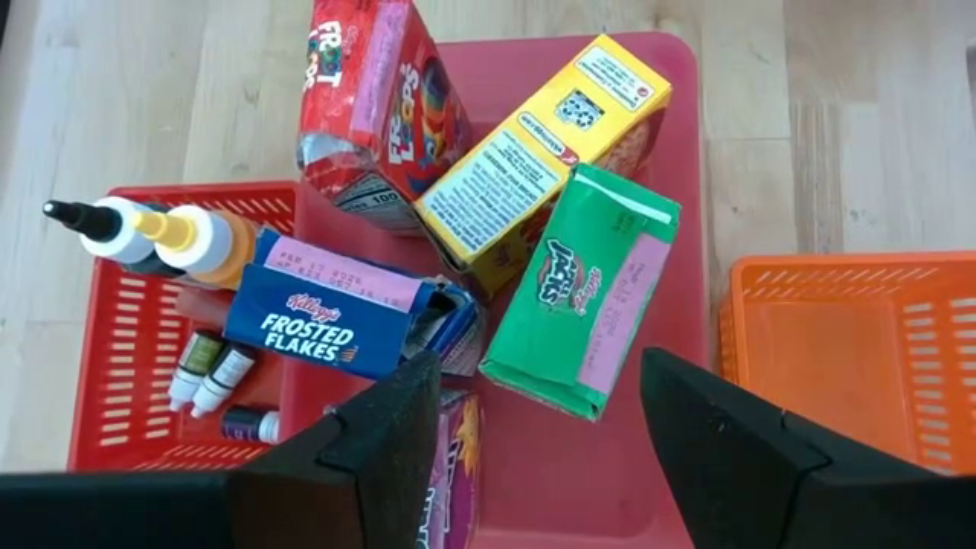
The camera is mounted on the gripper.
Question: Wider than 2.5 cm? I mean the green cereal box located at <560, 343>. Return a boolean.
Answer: True

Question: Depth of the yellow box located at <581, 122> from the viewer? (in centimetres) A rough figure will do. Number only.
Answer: 21

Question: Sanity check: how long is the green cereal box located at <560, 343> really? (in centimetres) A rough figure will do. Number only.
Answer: 8

